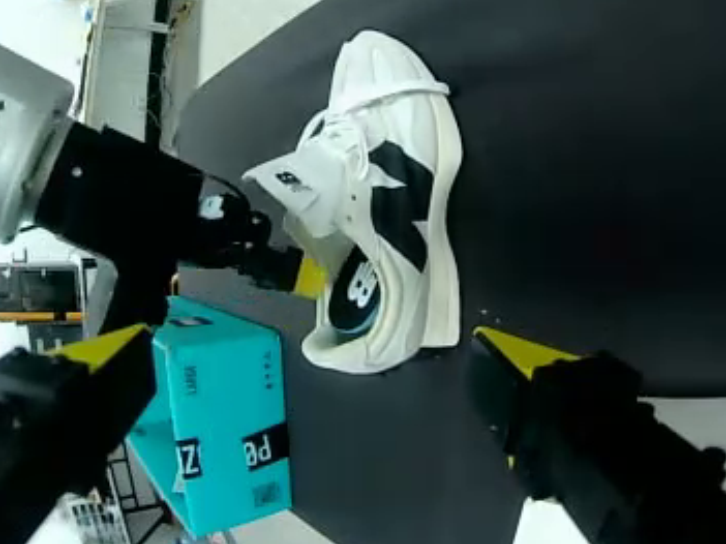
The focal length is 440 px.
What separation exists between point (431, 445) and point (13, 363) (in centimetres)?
38.8

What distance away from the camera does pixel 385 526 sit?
447 mm

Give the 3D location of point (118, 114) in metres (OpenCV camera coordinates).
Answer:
(-1.868, -1.152, 2.802)

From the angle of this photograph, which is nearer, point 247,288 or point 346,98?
point 346,98

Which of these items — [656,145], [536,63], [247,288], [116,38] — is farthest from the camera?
[116,38]

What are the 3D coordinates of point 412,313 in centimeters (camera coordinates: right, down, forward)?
(3.8, 3.2, 33.5)

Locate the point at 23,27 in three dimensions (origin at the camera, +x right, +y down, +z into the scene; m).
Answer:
(-2.507, -1.699, 2.111)

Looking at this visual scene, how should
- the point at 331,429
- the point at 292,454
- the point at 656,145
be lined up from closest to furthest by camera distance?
1. the point at 656,145
2. the point at 331,429
3. the point at 292,454

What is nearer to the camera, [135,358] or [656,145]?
[135,358]

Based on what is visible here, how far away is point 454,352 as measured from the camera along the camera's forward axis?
0.37 meters

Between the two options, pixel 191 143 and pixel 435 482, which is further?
pixel 191 143

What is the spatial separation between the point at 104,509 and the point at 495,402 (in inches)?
145.23

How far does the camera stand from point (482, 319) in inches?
13.66

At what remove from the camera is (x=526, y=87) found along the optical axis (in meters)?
0.29

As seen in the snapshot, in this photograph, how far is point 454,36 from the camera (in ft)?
1.08

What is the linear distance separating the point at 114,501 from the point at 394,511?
3.28 m

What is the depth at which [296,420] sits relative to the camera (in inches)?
21.97

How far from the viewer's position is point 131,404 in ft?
0.28

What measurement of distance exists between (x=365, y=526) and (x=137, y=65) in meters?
3.56

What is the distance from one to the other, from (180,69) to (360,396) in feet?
9.98

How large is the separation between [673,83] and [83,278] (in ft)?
9.60

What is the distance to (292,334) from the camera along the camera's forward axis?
547 mm

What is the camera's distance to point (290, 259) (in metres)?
0.27
